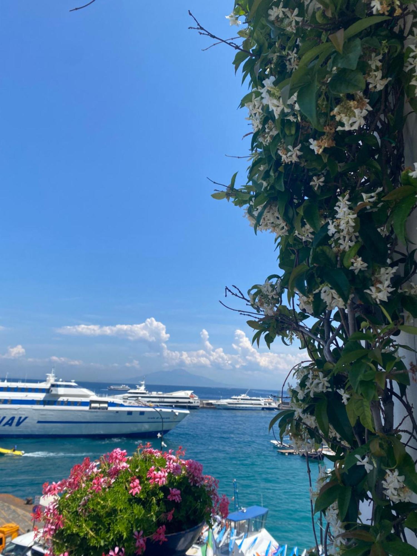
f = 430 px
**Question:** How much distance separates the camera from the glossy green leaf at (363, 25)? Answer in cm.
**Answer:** 68.0 cm

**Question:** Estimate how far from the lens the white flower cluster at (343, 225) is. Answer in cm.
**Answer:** 76.3 cm

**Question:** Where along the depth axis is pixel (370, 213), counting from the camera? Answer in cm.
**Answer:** 78.6 cm

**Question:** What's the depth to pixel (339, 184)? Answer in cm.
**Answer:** 86.5 cm

